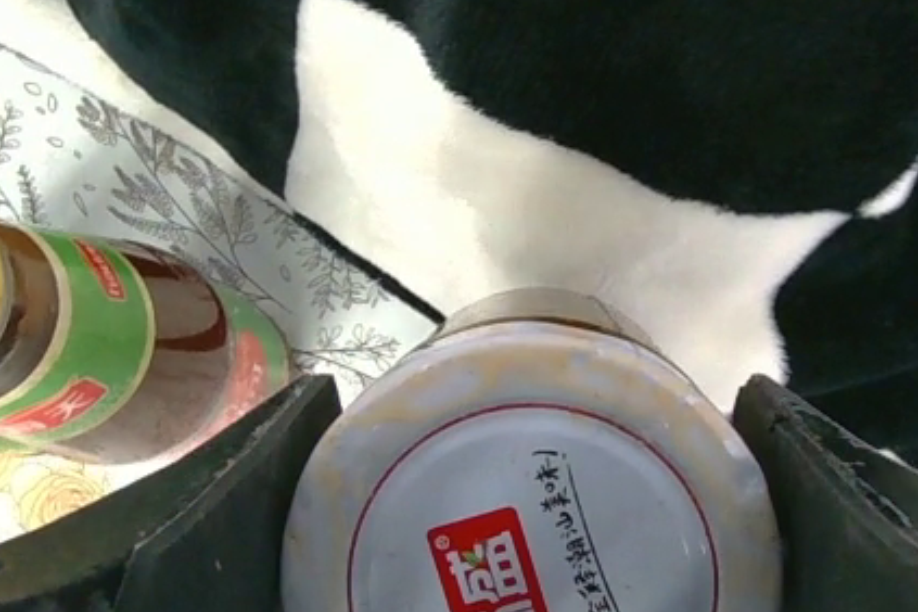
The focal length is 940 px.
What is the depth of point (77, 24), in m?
0.310
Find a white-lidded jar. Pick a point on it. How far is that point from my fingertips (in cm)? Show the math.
Where the fingertips would meet: pixel (535, 393), depth: about 14.9 cm
White-lidded jar: pixel (534, 539), depth: about 10.6 cm
Ahead = object depth - fingertip depth = 10.6 - 14.9 = -4.3 cm
Right of the fingertips: about 0.0 cm
Down from the fingertips: about 1.1 cm
Straight-line distance = sqrt(ahead^2 + right^2 + down^2) = sqrt((-4.3)^2 + 0.0^2 + 1.1^2) = 4.4 cm
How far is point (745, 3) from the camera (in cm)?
17.3
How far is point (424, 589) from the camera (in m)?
0.106
